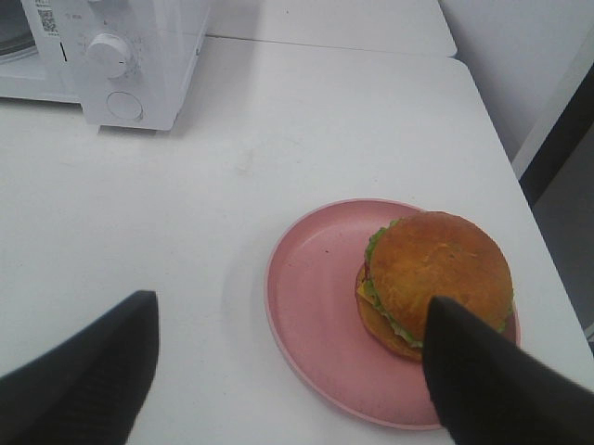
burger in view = yes
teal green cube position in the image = not in this picture
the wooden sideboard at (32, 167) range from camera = not visible
